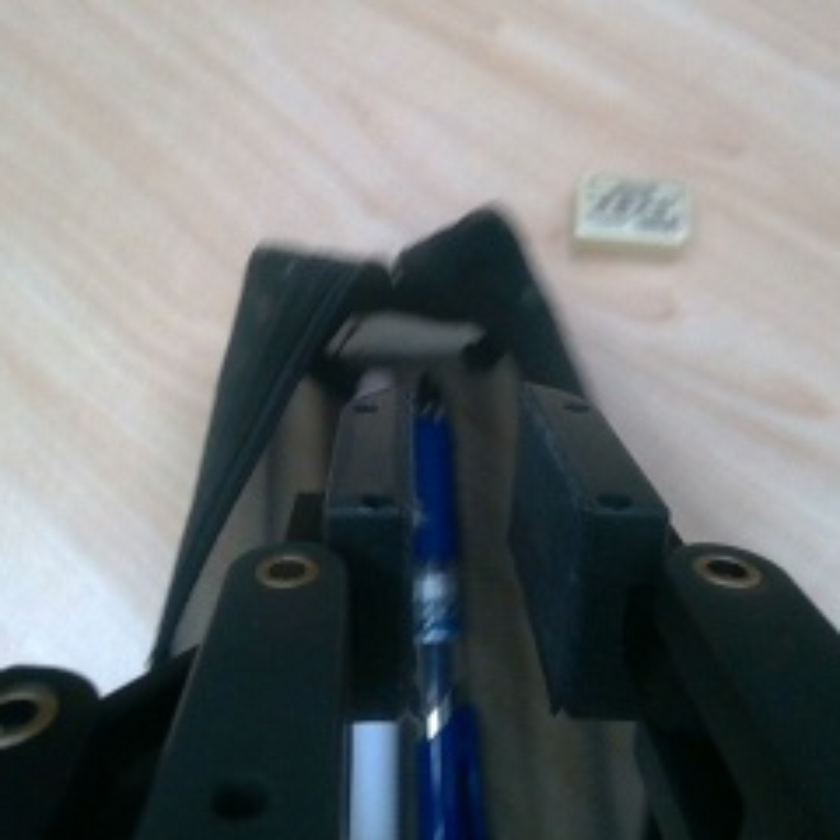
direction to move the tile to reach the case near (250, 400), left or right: left
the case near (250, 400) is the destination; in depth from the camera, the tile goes closer
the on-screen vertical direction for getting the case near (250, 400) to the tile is up
